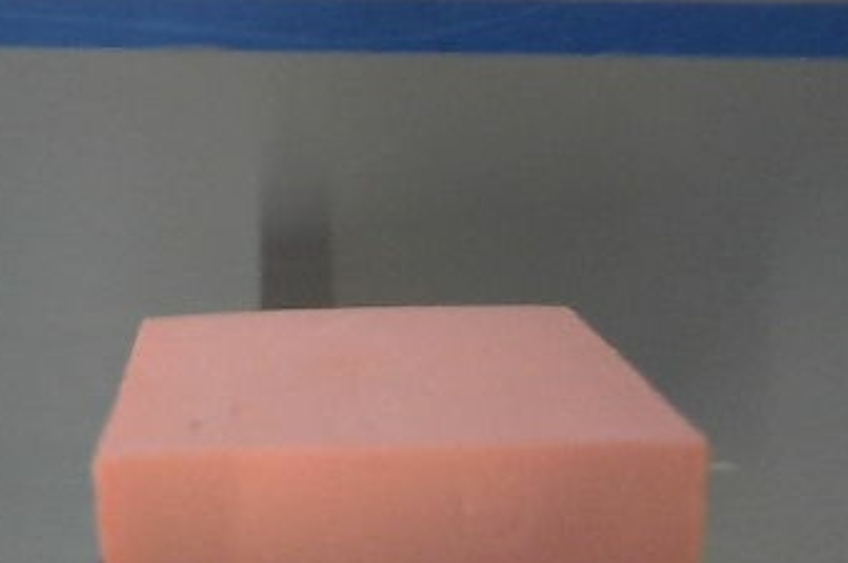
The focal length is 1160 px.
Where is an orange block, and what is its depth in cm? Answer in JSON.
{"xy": [400, 536], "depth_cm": 11.7}
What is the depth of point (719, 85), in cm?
20.6
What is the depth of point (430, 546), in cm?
11.7
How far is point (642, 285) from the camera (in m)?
0.21
